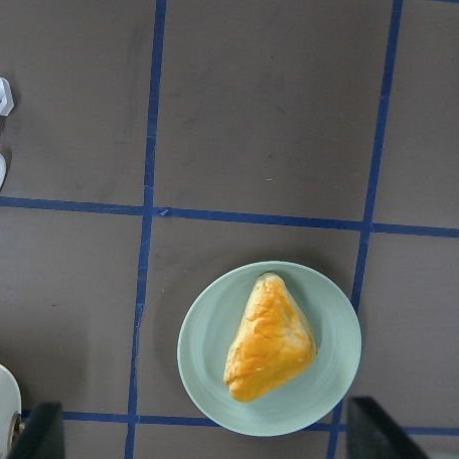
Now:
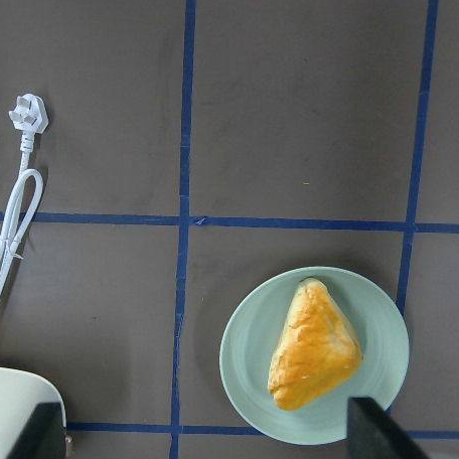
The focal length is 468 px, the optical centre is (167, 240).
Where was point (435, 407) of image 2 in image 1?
[385, 402]
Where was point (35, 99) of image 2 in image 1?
[1, 80]
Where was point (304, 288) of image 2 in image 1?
[262, 282]
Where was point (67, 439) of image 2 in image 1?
[22, 426]
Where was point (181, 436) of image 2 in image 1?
[138, 426]
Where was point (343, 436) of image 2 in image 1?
[296, 428]
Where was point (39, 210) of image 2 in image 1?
[1, 194]
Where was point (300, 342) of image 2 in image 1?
[256, 335]
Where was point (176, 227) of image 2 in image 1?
[140, 217]
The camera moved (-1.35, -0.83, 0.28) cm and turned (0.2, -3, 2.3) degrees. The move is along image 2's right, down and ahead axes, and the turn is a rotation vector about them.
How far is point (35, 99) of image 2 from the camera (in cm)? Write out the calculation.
Same point in image 1: (1, 80)
Lens distortion: small
With the camera's turn undone = (1, 80) rotated by (-0.2, 3, -2.3) degrees = (22, 91)
Parallax in x = 22 − 35 = -13 px
Pixels from centre = 22 − 167 = -145 px
Depth = (focal length × move right − pixels from centre × move ahead) ÷ parallax = (468 × (-1.35) − (-145) × 0.28) ÷ (-13) = (-631.8 − (-40.6)) ÷ (-13) = -591.2 ÷ (-13) = 45.5 cm
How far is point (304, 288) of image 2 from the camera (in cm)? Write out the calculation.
Same point in image 1: (262, 282)
Lens distortion: small
With the camera's turn undone = (262, 282) rotated by (-0.2, 3, -2.3) degrees = (290, 280)
Parallax in x = 290 − 304 = -14 px
Pixels from centre = 290 − 167 = 123 px
Depth = (focal length × move right − pixels from centre × move ahead) ÷ parallax = (468 × (-1.35) − 123 × 0.28) ÷ (-14) = (-631.8 − 34.44) ÷ (-14) = -666.24 ÷ (-14) = 47.6 cm
